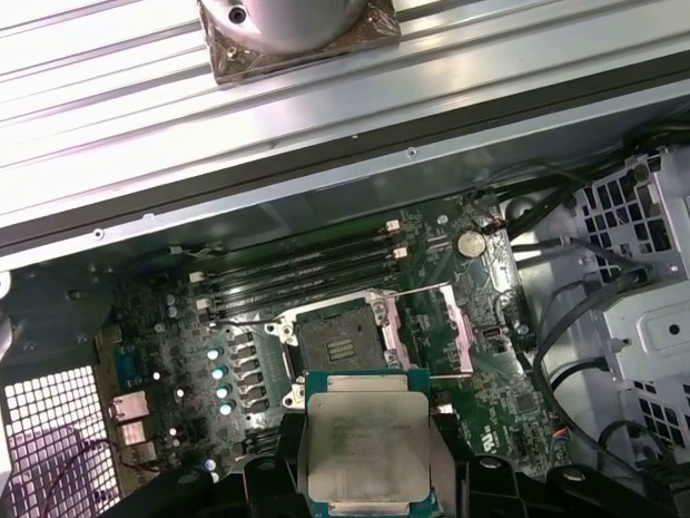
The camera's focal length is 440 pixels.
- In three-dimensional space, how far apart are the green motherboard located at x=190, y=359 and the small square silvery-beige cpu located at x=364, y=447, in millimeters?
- 211 mm
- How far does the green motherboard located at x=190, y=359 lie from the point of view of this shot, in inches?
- 13 in
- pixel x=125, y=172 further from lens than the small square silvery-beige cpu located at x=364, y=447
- yes
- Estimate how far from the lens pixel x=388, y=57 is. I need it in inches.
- 14 in
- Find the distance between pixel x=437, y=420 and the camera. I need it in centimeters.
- 15 cm
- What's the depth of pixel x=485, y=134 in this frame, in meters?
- 0.19 m
